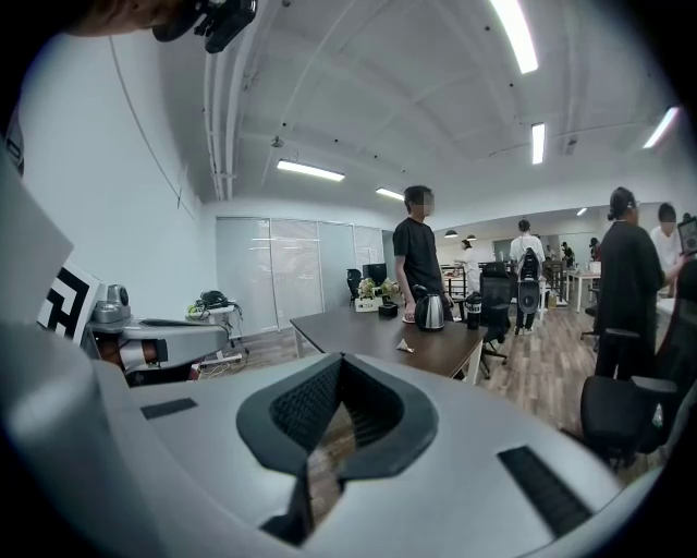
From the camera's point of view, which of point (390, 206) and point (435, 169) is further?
point (390, 206)

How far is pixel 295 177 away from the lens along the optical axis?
3408 millimetres

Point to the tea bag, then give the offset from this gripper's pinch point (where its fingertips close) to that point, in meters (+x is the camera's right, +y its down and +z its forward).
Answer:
(404, 347), offset (0.283, 0.288, 0.610)

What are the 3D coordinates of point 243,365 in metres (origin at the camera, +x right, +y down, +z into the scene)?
(-1.388, 1.229, 1.853)

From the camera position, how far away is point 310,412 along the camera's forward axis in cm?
7.3

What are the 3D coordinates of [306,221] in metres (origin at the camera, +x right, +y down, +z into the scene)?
(-0.928, -1.251, 3.716)

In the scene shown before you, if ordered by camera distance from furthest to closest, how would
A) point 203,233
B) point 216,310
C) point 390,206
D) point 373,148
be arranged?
point 390,206
point 373,148
point 203,233
point 216,310

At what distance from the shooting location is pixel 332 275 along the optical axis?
406.1 cm

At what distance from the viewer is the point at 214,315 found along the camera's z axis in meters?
1.783

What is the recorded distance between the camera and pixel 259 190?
3.075 meters

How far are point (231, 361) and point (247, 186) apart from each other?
3.271m

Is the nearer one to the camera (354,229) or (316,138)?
(316,138)

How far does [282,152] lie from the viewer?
2.723m

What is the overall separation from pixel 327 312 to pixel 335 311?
0.087 meters

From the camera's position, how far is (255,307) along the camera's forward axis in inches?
119.37

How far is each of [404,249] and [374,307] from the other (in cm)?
59.4

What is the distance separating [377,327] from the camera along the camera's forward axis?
3.446 feet

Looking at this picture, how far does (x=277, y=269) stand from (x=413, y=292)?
9.456 ft
